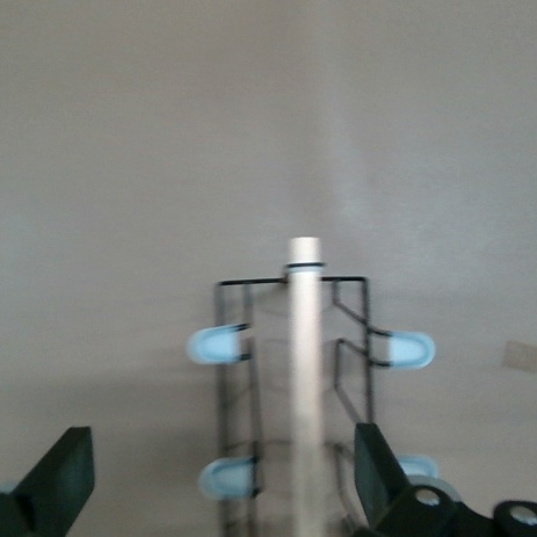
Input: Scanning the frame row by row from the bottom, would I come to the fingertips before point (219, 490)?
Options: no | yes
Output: no
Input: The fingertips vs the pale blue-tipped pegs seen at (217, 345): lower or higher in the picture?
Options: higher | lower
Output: lower
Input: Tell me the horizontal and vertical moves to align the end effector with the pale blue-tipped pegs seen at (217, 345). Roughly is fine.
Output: left 12 mm, up 2 mm
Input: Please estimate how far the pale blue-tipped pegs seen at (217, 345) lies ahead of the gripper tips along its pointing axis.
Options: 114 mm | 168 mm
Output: 114 mm
